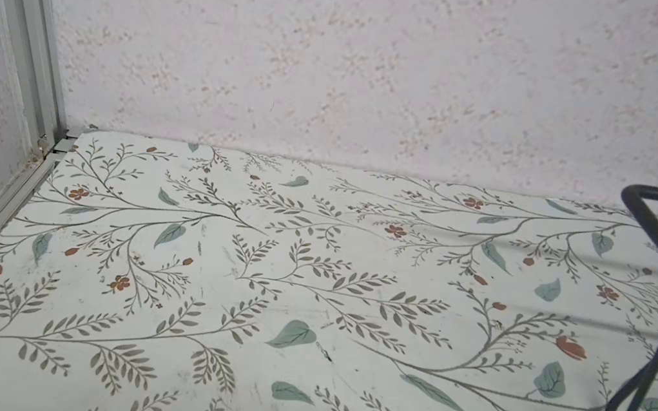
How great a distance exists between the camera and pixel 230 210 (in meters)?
0.354

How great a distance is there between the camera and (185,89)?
0.435 metres

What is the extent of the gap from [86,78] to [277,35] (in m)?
0.198

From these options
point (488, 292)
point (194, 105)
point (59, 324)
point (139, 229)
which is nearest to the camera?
point (59, 324)

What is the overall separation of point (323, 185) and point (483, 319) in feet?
0.539

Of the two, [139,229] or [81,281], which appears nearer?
[81,281]

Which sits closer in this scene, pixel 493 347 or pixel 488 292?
pixel 493 347

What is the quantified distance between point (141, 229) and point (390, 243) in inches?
7.66

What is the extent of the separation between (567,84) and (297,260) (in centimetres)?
29.0

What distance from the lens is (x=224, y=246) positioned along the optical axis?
1.044ft

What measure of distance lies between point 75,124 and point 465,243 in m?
0.400

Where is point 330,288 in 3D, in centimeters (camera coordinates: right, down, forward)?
(-0.1, 5.4, 31.1)

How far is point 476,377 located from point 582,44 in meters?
0.294

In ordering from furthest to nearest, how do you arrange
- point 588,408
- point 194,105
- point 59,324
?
point 194,105, point 588,408, point 59,324

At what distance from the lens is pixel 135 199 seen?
337mm

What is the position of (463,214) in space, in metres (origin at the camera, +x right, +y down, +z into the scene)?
(0.105, 0.010, 0.424)

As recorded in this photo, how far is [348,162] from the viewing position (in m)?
0.489

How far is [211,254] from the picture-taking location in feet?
1.009

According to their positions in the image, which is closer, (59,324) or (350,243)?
(59,324)

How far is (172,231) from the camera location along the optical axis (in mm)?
316

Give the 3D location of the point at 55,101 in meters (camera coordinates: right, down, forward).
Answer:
(-0.287, -0.109, 0.417)

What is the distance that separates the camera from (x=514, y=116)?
1.582 feet

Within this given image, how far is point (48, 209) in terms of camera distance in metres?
0.301
